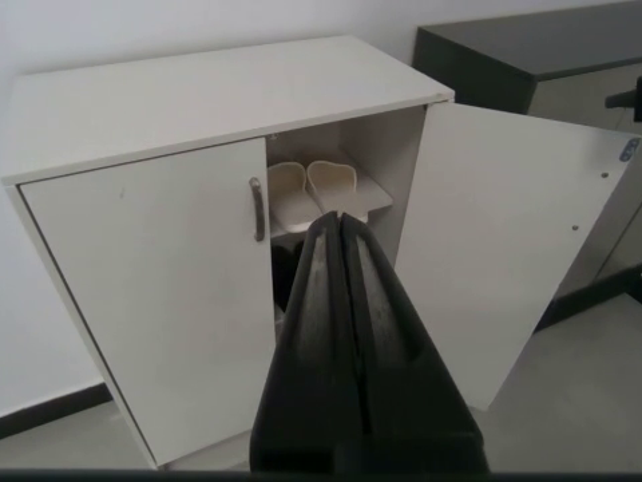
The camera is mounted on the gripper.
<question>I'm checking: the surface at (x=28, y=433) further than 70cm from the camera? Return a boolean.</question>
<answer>True</answer>
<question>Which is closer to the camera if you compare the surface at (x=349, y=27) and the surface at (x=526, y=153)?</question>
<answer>The surface at (x=526, y=153).</answer>
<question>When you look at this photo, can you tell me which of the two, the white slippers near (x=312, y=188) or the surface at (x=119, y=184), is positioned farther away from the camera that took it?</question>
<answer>The white slippers near (x=312, y=188).</answer>
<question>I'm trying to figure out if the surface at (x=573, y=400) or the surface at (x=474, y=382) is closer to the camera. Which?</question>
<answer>The surface at (x=474, y=382).</answer>
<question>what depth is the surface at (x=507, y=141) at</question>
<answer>Approximately 49.3cm.</answer>
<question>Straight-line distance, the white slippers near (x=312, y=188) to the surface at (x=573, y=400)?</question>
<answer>Approximately 82.3cm.</answer>
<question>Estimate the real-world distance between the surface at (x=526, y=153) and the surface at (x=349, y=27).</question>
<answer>Approximately 33.1cm.</answer>
